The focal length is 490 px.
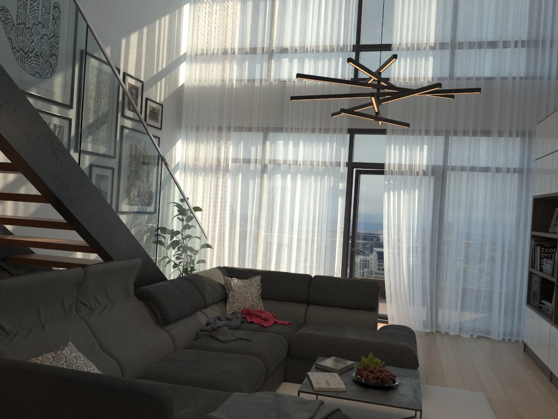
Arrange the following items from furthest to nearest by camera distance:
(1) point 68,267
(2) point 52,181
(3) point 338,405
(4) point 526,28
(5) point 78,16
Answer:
(4) point 526,28
(1) point 68,267
(3) point 338,405
(5) point 78,16
(2) point 52,181

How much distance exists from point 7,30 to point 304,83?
174 inches

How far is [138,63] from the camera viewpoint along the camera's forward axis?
5733 millimetres

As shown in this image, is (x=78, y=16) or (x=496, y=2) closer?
(x=78, y=16)

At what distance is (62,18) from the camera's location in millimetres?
2832

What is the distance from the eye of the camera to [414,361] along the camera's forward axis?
363cm

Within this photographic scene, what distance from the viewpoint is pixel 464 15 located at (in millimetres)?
5863

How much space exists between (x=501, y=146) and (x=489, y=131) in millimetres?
261

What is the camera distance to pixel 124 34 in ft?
17.8

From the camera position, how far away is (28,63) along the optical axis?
2.60 meters

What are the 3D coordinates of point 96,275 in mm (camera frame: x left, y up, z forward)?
(1120, -401, 2974)

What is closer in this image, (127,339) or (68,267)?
(127,339)

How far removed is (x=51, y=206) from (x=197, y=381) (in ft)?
8.48

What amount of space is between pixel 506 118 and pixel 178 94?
13.9 ft

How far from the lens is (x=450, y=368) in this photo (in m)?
4.54

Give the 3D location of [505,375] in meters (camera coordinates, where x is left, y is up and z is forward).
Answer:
(-2.07, -1.51, 4.43)

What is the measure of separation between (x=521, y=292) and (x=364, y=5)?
410cm

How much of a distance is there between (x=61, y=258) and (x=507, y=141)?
16.2 ft

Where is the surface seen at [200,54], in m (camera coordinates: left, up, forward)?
(1.09, 2.14, 6.68)

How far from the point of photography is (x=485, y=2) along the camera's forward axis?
579 centimetres

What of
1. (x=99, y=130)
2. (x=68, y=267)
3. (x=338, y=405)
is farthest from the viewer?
(x=68, y=267)

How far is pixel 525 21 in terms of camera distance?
5666mm
